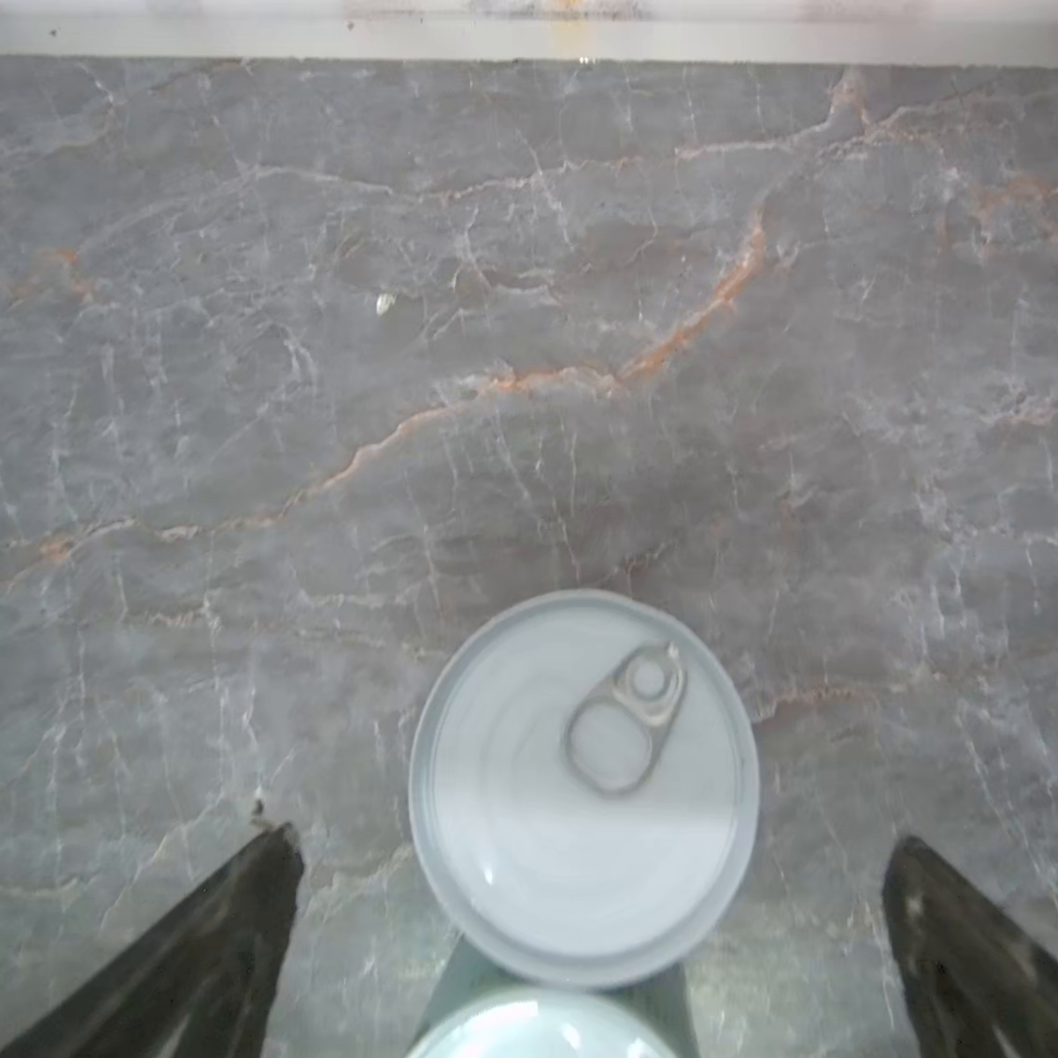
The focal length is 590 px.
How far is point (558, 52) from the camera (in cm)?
23.4
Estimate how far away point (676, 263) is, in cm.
21.2
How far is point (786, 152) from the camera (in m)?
0.218
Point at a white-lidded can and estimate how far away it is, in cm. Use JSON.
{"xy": [583, 787], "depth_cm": 12.9}
